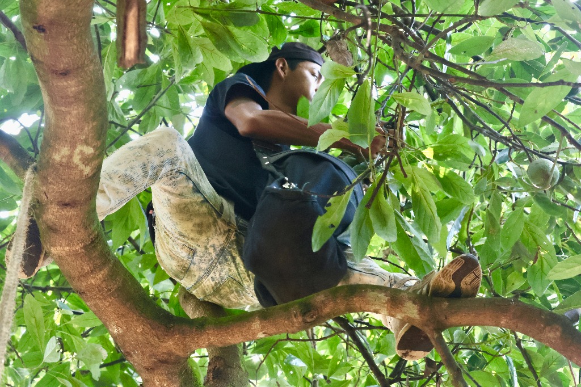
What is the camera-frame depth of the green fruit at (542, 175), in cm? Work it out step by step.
Edges: (526, 174), (559, 174)
Physical size parallel to the image plane ≈ 7.0 cm
Apparent size = 559 − 526 = 33 px
Focal length ≈ 2260 px
Distance = focal length × physical size ÷ apparent size = 2260 × 7.0 ÷ 33 = 479.4 cm
